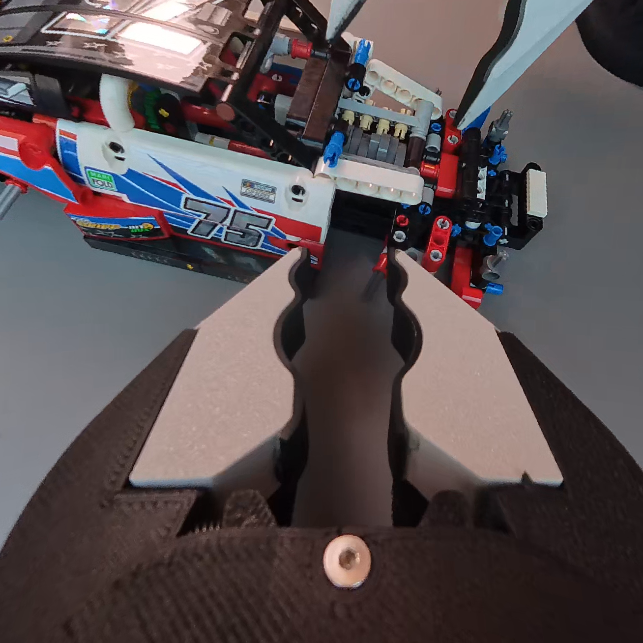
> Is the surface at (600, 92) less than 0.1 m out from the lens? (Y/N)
N
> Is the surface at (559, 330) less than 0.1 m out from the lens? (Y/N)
N
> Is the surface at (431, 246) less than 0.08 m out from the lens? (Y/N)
N
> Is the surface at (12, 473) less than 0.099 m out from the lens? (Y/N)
N
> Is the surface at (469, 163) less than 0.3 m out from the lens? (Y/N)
Y
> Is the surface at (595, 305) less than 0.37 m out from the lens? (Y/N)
Y
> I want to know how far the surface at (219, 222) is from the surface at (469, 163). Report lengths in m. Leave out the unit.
0.108
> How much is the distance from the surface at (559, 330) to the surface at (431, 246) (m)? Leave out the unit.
0.074
